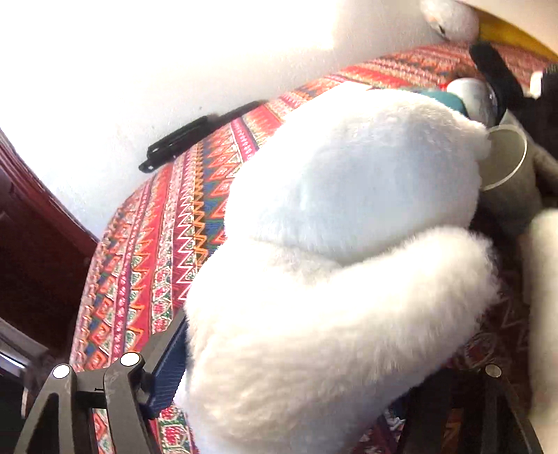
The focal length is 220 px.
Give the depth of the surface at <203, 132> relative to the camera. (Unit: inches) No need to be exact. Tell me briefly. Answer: Somewhere near 20 inches.
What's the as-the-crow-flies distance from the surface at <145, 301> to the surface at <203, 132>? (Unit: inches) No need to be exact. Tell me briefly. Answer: 17 inches
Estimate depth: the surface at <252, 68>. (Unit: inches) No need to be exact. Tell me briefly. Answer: Somewhere near 18 inches.
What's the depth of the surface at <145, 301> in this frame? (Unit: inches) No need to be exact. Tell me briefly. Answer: It's about 9 inches away.
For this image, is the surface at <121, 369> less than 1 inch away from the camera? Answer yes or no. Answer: No
